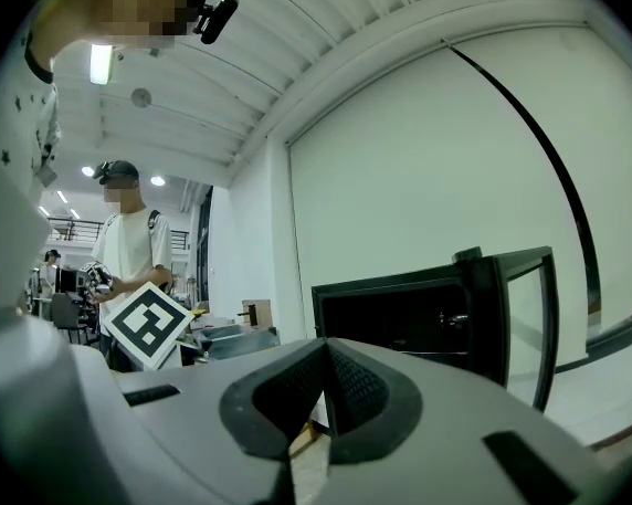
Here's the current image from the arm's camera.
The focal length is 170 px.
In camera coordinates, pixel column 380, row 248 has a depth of 0.9 m.
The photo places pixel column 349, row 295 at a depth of 0.4 m.
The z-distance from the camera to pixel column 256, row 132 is 1.7 m.
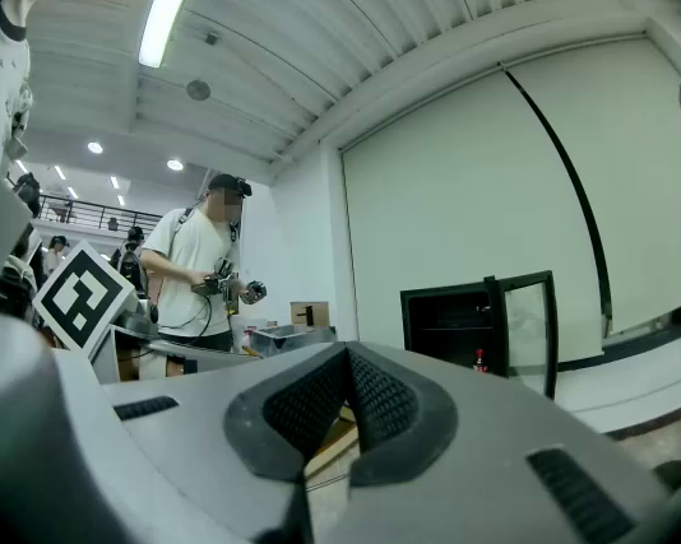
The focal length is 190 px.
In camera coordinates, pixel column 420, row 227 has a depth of 1.3 m.
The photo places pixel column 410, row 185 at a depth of 1.4 m.
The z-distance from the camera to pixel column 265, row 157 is 2.4 m.
